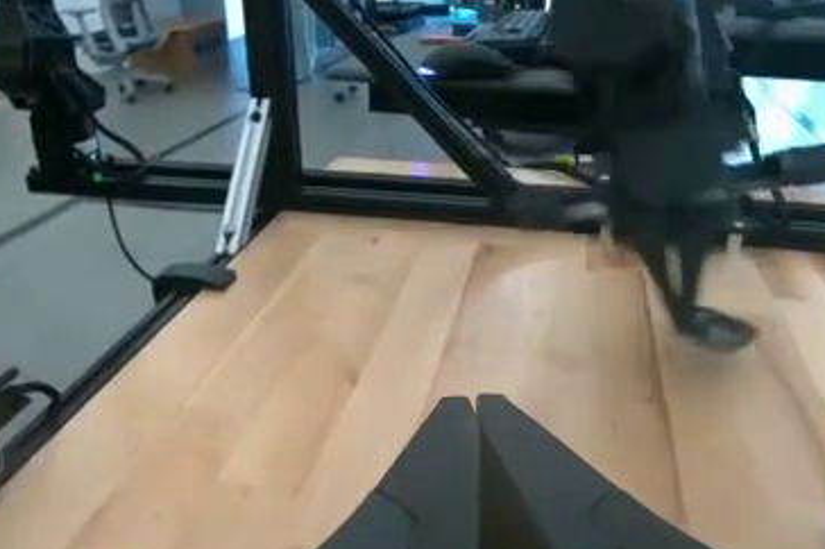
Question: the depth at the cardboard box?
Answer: It's roughly 490.7 centimetres from the lens.

